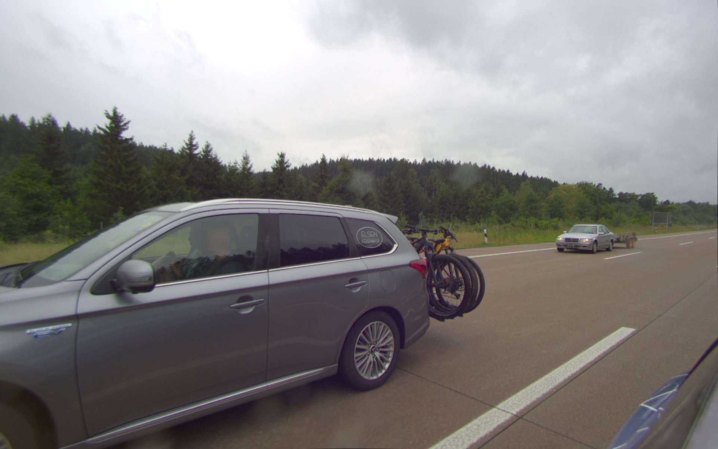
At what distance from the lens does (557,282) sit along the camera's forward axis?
9094 millimetres

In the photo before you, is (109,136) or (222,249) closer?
(222,249)

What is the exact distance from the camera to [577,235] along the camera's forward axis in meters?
18.6

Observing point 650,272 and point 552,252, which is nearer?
point 650,272

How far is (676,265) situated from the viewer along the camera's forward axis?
42.3 feet

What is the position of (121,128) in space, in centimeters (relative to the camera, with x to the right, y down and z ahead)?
(-2345, -894, 3746)

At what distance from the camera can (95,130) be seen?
36.3 meters

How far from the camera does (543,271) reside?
11203 mm

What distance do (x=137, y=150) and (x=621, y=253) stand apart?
136 ft

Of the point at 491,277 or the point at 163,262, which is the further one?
the point at 491,277

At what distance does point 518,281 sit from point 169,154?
45.6 m

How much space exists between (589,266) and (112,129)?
135 ft

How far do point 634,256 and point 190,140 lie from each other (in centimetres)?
4994

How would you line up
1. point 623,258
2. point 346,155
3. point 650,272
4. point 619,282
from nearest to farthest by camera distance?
point 619,282 → point 650,272 → point 623,258 → point 346,155

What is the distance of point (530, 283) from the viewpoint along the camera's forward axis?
9064mm

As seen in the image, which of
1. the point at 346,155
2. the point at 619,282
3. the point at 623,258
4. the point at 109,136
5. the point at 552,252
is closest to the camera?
the point at 619,282

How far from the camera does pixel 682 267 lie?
12194 mm

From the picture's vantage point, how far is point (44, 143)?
118 ft

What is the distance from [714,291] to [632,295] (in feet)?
6.59

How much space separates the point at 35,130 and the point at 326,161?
36.5 metres

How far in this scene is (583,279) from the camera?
31.3 feet

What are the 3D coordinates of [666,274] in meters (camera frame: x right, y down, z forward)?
(8.69, 1.46, 10.32)

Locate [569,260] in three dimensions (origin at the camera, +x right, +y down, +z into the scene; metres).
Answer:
(8.22, 1.48, 14.16)
